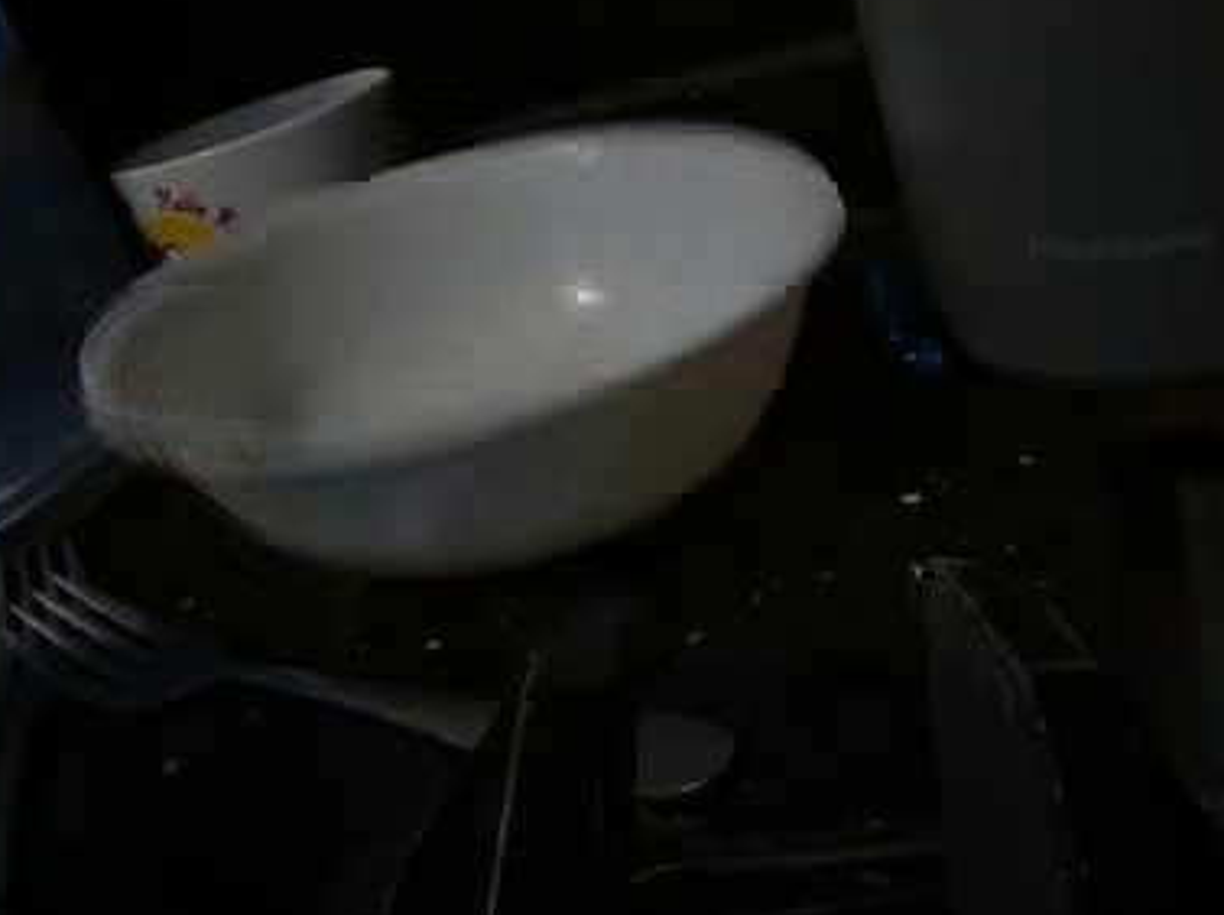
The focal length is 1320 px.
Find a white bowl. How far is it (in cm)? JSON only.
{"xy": [472, 345], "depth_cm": 32.5}
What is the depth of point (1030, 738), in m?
0.080
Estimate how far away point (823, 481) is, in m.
0.264
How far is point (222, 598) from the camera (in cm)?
28.5
